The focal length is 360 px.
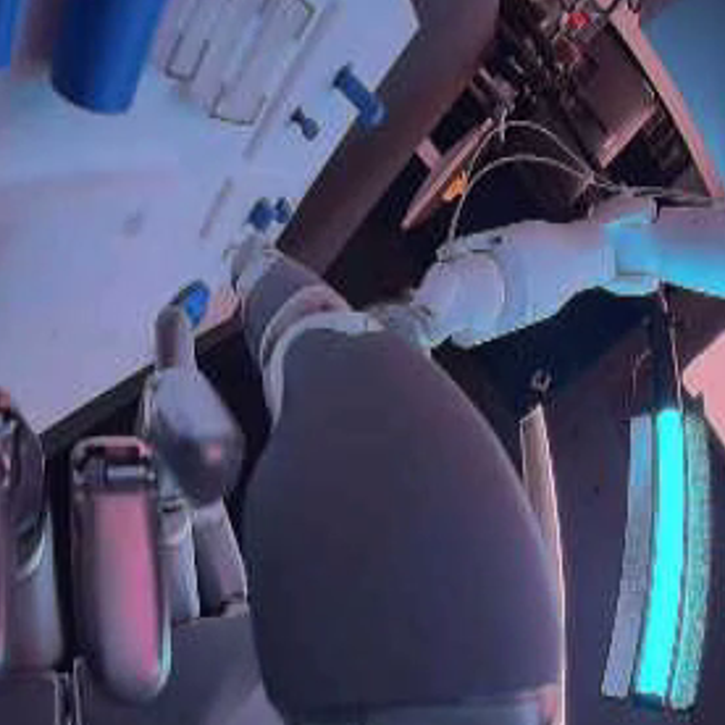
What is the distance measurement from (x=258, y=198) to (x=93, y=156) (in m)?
0.184

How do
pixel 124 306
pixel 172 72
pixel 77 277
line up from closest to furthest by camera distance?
pixel 172 72
pixel 77 277
pixel 124 306

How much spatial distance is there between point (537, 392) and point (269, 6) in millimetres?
3083

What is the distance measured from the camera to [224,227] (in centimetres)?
28.8

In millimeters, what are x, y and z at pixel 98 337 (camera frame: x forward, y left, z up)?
(226, 206, 21)

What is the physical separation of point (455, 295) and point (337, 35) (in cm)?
28.1

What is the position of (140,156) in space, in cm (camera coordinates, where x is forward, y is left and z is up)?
(15.2, 11.2, 9.3)

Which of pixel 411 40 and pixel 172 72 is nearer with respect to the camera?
pixel 172 72

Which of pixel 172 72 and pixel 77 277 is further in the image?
pixel 77 277

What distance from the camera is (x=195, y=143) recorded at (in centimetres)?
18.5

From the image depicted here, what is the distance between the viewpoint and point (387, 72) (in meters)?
0.337

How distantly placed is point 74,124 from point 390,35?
28.1cm

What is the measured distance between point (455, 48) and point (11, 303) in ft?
1.876

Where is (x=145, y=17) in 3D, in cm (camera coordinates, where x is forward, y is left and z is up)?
(7.7, 5.9, 9.0)

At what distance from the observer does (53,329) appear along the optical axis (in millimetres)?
169

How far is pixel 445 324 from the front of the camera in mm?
444

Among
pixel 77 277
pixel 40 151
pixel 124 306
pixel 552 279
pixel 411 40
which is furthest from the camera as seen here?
pixel 552 279

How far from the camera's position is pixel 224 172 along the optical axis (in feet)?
0.761

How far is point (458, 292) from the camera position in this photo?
1.452ft

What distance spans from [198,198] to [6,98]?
158mm

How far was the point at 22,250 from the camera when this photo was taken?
113 mm

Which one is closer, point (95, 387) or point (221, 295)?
point (95, 387)

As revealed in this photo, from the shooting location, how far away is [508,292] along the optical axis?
0.457m
